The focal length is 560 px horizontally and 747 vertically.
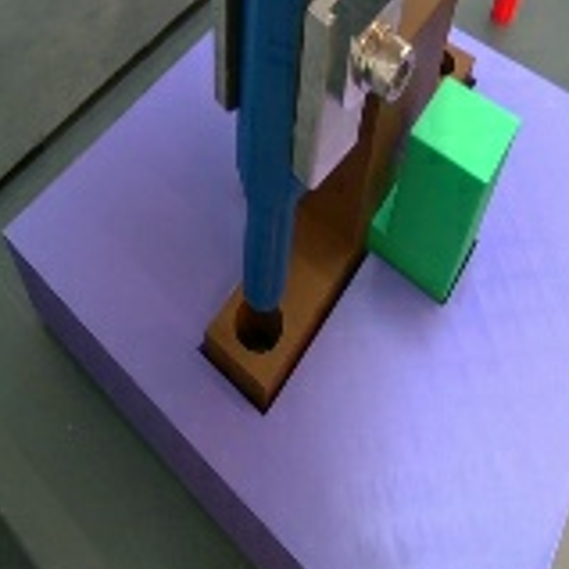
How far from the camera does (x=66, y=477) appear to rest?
0.252m

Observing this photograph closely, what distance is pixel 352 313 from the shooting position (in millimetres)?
232

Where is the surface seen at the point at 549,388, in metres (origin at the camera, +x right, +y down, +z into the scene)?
(0.101, 0.029, 0.223)

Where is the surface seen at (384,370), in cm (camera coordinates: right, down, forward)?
(3.8, 2.5, 22.2)

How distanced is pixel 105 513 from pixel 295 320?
0.108 meters

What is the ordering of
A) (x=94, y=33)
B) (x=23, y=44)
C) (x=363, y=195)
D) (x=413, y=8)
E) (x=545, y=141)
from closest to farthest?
(x=413, y=8) < (x=363, y=195) < (x=545, y=141) < (x=23, y=44) < (x=94, y=33)

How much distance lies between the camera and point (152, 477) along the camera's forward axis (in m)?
0.253

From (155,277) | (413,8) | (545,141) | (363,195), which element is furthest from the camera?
(545,141)

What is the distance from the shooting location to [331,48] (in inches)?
4.24

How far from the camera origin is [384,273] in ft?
0.790

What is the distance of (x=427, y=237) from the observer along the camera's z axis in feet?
0.726

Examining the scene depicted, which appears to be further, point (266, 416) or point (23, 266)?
point (23, 266)

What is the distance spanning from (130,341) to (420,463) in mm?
115

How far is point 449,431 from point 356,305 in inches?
1.98

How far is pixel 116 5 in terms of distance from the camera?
0.356m

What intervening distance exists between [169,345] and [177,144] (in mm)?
83

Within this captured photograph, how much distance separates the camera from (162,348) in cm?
22.2

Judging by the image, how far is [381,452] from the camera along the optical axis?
0.683ft

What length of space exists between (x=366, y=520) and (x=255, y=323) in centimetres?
6.7

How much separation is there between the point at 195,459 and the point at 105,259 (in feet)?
0.250

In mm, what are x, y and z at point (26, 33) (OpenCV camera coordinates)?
(-156, -114, 321)

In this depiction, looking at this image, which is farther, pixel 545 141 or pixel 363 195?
pixel 545 141
